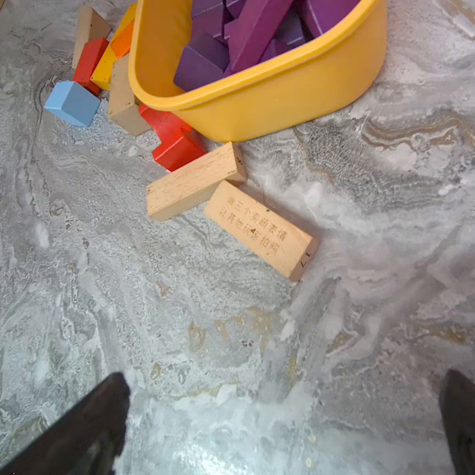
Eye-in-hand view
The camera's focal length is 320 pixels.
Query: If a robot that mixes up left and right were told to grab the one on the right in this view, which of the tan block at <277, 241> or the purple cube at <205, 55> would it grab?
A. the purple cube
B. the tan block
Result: A. the purple cube
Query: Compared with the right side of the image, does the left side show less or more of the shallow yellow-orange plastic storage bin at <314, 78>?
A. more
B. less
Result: B. less
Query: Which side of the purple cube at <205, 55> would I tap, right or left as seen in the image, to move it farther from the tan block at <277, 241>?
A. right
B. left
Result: A. right
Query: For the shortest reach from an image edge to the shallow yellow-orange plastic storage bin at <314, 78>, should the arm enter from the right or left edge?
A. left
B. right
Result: B. right
